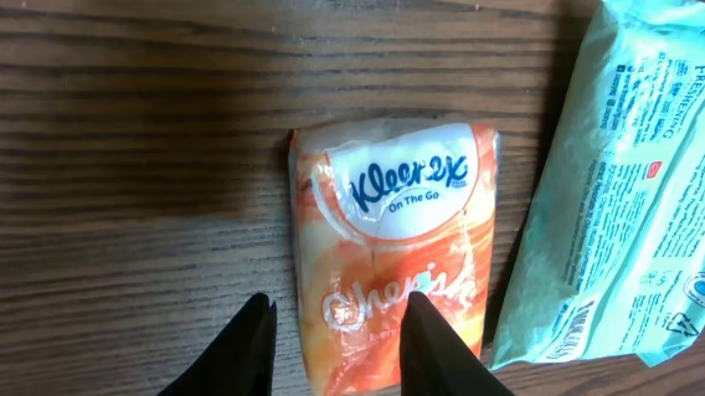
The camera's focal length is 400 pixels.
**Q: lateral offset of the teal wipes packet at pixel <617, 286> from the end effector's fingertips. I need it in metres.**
That's 0.094m right.

